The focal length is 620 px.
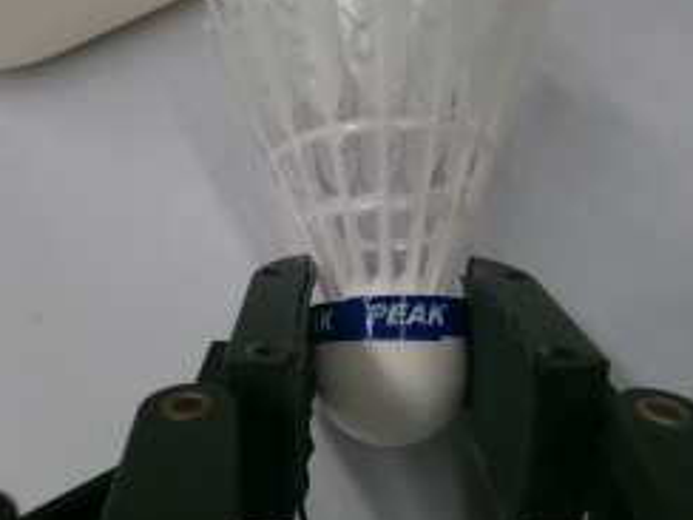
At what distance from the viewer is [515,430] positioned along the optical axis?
73mm

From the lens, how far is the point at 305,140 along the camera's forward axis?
0.279 feet

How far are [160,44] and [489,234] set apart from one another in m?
0.101

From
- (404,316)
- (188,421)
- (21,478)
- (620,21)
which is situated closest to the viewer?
(188,421)

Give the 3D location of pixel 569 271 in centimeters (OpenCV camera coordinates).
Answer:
(4.2, 0.2, 11.8)

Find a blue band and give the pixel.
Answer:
(384, 319)

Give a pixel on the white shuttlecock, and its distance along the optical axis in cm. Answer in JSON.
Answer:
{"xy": [384, 177], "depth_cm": 8.3}

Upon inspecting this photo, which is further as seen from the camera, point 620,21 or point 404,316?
point 620,21

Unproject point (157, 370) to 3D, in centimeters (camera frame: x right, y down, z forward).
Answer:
(-3.8, 2.2, 12.2)

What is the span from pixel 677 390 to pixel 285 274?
69mm

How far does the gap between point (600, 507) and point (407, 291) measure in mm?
35

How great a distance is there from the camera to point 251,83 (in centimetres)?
9.1

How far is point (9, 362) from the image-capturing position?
0.420 ft

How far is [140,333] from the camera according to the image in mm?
126

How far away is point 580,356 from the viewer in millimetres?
69

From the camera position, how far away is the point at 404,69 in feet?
0.268

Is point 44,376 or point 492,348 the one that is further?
point 44,376

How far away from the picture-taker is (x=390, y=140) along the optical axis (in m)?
0.083

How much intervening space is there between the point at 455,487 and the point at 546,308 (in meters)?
0.042
